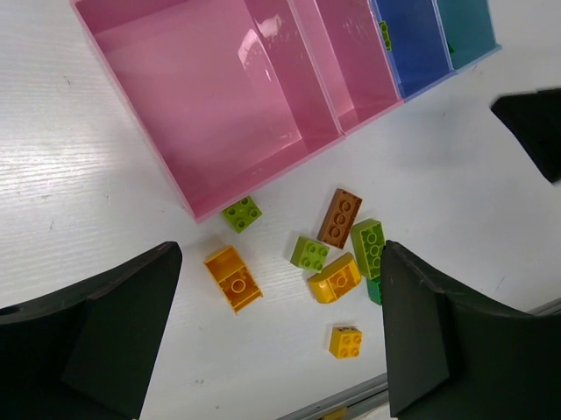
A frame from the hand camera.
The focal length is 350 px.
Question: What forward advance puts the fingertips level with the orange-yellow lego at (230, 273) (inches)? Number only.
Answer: 2.9

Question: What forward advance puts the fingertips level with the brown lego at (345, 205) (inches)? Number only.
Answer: 7.0

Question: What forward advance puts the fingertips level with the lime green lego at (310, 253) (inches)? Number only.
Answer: 4.7

